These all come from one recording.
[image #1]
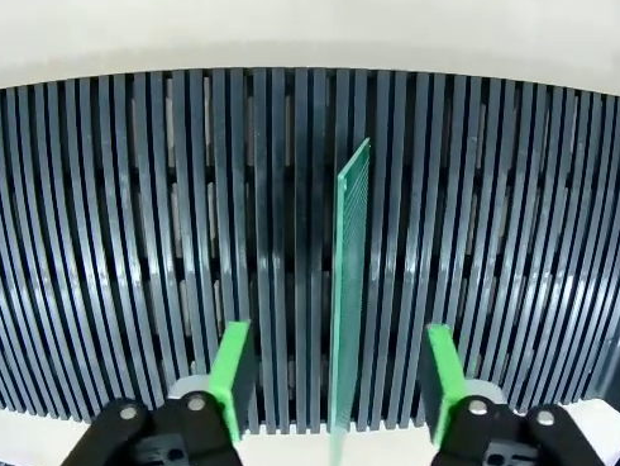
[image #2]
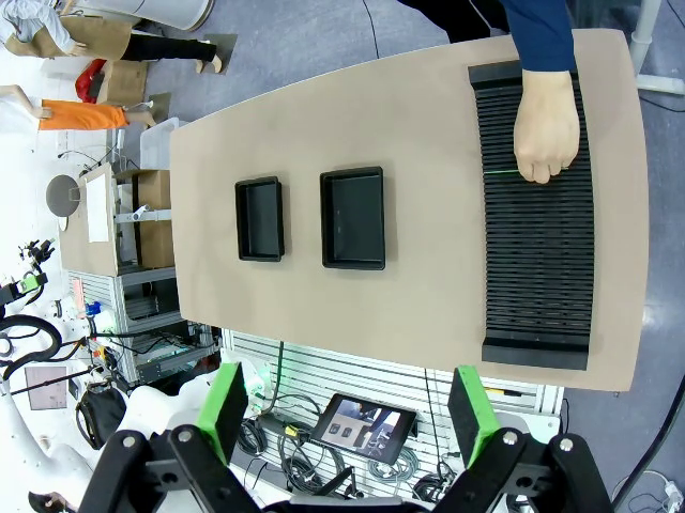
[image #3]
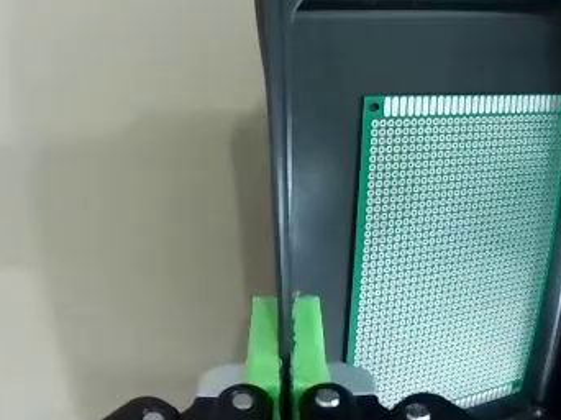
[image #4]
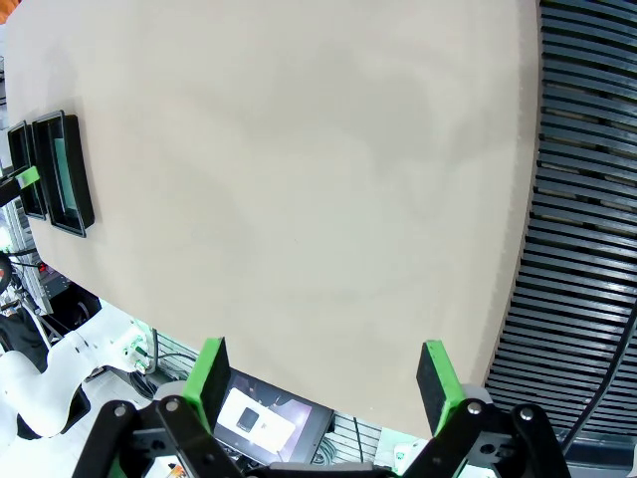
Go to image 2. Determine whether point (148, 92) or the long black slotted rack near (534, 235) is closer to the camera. The long black slotted rack near (534, 235)
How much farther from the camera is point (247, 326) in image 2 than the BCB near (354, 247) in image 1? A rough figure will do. 786 millimetres
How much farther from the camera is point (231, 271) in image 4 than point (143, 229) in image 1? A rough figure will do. 171 millimetres
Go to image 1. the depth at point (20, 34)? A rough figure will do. 171 millimetres
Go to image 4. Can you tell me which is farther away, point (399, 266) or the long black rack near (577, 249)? Point (399, 266)
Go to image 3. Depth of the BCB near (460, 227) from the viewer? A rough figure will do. 172 millimetres
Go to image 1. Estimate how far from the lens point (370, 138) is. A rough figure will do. 180 millimetres
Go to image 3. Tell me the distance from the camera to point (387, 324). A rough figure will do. 178 millimetres
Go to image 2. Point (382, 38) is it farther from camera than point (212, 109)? No
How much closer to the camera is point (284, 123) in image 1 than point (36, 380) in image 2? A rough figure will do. 1882 millimetres
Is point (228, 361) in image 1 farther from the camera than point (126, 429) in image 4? Yes
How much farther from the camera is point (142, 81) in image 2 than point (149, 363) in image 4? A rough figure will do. 1924 millimetres
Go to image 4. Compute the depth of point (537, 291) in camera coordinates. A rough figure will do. 205 millimetres
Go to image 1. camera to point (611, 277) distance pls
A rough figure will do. 205 millimetres
